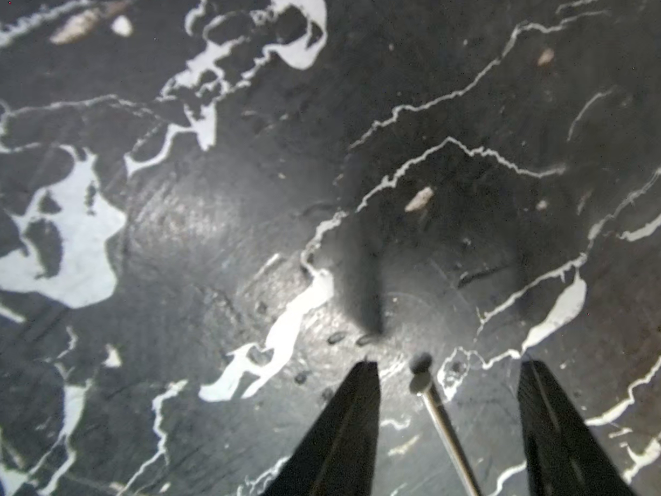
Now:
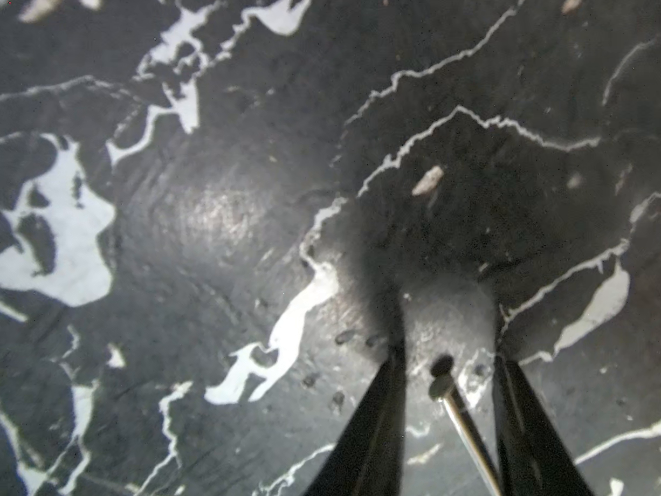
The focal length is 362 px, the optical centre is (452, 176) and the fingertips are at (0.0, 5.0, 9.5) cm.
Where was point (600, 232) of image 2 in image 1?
[563, 246]
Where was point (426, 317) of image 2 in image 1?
[412, 319]
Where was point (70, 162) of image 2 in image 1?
[87, 171]
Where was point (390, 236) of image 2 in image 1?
[384, 247]
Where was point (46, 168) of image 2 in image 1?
[61, 177]
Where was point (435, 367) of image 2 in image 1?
[416, 364]
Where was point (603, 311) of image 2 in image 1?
[564, 314]
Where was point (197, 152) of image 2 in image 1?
[211, 167]
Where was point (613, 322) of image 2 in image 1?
[572, 323]
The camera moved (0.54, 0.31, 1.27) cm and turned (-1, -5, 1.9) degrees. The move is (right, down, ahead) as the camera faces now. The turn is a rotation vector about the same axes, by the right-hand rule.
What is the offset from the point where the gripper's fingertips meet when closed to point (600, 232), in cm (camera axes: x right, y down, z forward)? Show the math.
Same point in image 1: (563, 246)
Lens distortion: small
Without the rotation = (563, 246) rotated by (1, 5, -1.9) degrees = (600, 237)
Parallax in y = 237 - 232 = 5 px, too small to triangulate
Depth ≈ 8.6 cm
Right of the camera = (x - centre x) · depth / focal length = (600 - 452) · 8.6 / 362 = 3.5 cm
Down from the camera = (y - centre y) · depth / focal length = (232 - 176) · 8.6 / 362 = 1.3 cm
Offset = (right, down, depth) - fingertips = (3.5, 1.3, 8.6) - (0.0, 5.0, 9.5) = (3.5, -3.7, -0.9) cm
Between the fingers? no
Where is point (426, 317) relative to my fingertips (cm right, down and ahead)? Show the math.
Same point in image 1: (412, 319)
Lens distortion: small
Without the rotation = (412, 319) rotated by (1, 5, -1.9) degrees = (448, 312)
Parallax in x = 448 - 426 = 22 px
Pixels from centre = 448 - 452 = -4 px
Depth = (focal length · move right - pixels from centre · move ahead) / parallax = (362 · 0.54 - (-4) · 1.27) / 22 = (195.48 - (-5.08)) / 22 = 200.56 / 22 = 9.1 cm
Right of the camera ≈ -0.6 cm
Down from the camera ≈ 3.3 cm
Offset = (right, down, depth) - fingertips = (-0.6, 3.3, 9.1) - (0.0, 5.0, 9.5) = (-0.6, -1.7, -0.4) cm
Between the fingers? maybe
